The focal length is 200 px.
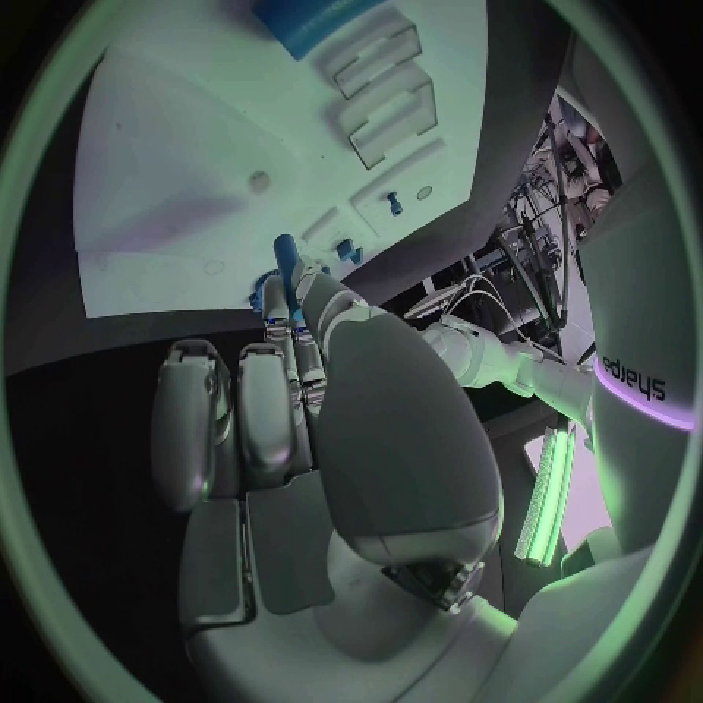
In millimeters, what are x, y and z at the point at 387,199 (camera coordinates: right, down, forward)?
(49, -143, 205)

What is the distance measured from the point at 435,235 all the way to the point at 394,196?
220mm

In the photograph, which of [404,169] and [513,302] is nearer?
[404,169]

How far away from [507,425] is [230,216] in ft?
10.965

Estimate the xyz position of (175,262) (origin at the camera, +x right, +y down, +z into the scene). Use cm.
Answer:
(-17.1, -7.0, 14.5)

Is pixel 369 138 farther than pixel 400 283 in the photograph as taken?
No

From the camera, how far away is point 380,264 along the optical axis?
40.4 cm

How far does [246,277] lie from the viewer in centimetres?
23.5

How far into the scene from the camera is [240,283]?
24.0cm

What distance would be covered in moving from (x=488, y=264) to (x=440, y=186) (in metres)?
1.255

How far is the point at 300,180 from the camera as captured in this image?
0.145m

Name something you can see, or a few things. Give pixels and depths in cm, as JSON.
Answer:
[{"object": "blue peg", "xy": [286, 264], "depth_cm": 12.8}]

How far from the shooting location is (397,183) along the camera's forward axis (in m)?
0.183

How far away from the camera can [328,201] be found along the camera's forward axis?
0.596 feet

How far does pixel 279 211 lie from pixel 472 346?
0.374 m

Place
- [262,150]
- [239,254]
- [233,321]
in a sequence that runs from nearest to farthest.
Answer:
[262,150]
[239,254]
[233,321]

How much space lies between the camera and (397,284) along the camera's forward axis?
612 millimetres

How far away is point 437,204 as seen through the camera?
25.0cm
